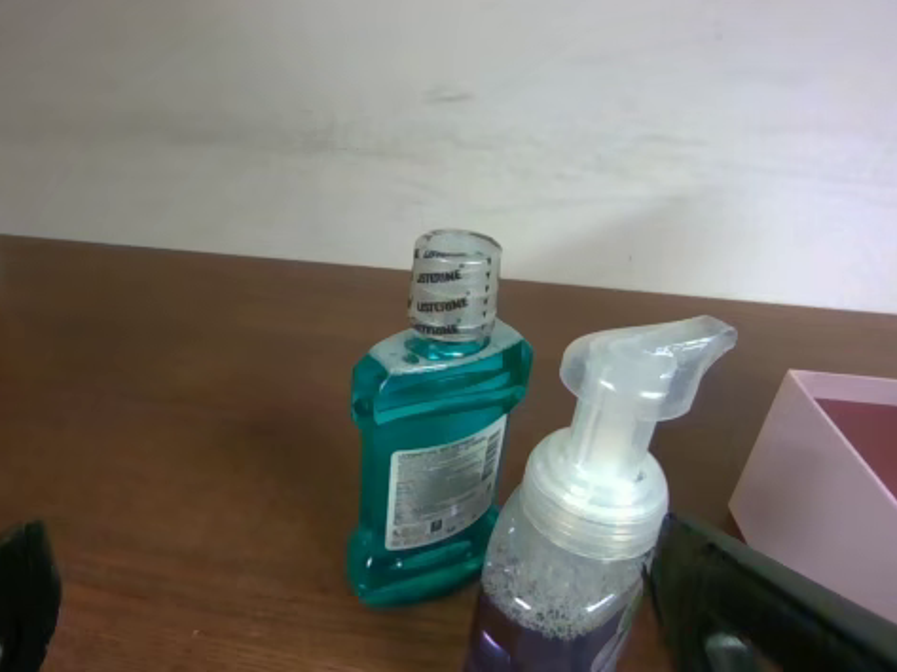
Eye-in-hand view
Find which of the soap bottle at [575, 536] and the teal mouthwash bottle at [440, 376] is closer to the robot's fingertips. Answer in a sentence.
=> The soap bottle — that one's closer.
